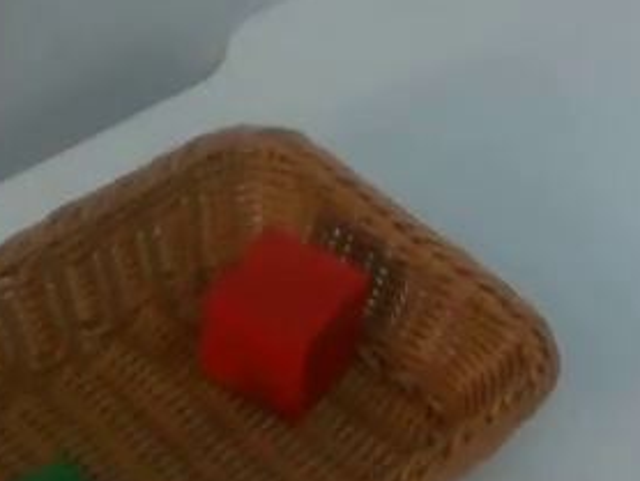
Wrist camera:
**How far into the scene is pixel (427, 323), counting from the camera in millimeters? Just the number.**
585

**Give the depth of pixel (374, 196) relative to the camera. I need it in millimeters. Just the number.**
601

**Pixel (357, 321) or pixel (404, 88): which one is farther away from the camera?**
pixel (404, 88)

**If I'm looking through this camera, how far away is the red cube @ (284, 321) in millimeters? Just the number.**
549

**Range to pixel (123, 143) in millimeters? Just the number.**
718

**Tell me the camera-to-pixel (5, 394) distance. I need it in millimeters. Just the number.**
573

